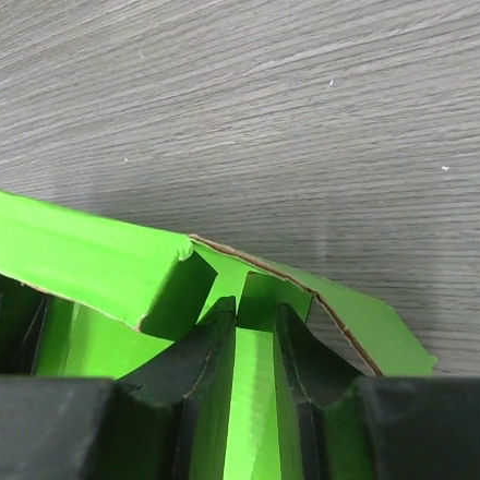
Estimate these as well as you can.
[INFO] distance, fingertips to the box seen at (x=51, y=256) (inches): 2.7
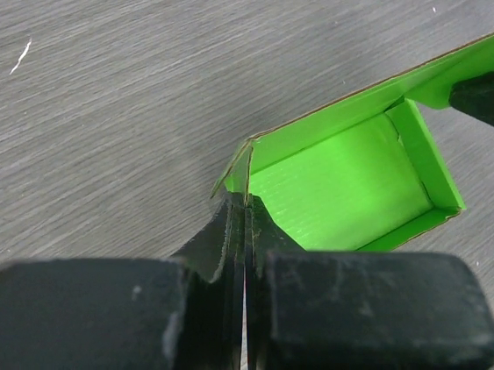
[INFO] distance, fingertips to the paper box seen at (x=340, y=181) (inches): 4.0
